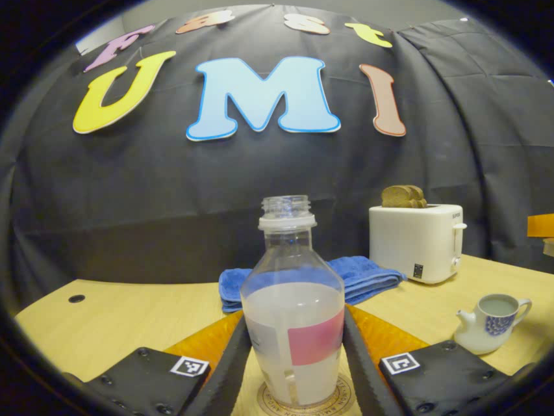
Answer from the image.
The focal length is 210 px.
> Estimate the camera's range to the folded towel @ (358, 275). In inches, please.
13.7 in
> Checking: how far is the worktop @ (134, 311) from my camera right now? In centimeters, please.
28.3 cm
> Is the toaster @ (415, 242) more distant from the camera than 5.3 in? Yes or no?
yes
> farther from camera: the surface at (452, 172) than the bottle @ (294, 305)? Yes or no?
yes
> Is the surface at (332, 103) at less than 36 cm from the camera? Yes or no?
no
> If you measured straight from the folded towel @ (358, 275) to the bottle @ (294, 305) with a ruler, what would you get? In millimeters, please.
312 mm
